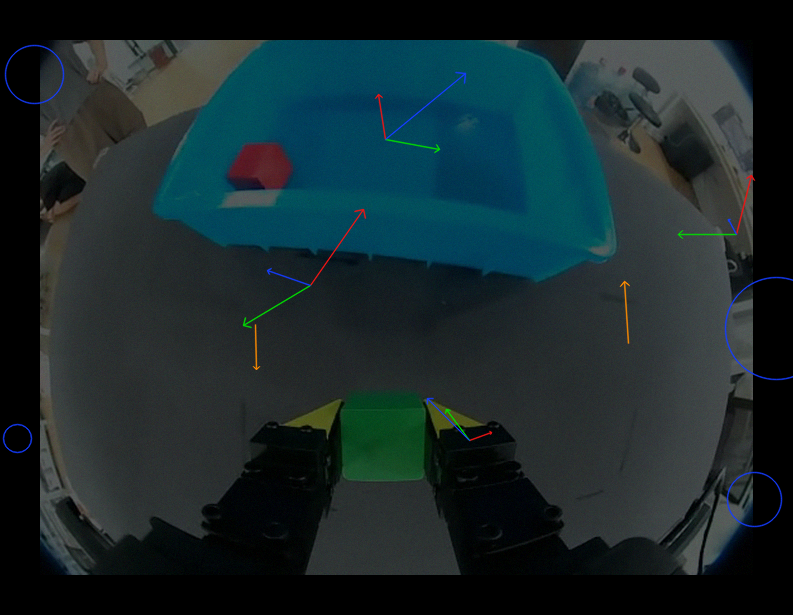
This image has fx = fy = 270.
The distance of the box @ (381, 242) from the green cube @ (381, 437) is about 9.0 centimetres.
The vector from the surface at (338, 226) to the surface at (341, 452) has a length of 9.5 centimetres.
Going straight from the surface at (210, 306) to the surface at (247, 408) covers 7.4 centimetres.
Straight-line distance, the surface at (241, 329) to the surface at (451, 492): 14.9 centimetres.
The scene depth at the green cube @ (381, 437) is 9.4 centimetres.
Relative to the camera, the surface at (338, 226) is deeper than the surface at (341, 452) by 2.1 centimetres.
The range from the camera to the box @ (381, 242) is 13.1 centimetres.
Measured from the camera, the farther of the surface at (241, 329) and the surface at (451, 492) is the surface at (241, 329).
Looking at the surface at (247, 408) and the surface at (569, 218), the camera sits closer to the surface at (569, 218).
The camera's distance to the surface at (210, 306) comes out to 15.1 centimetres.
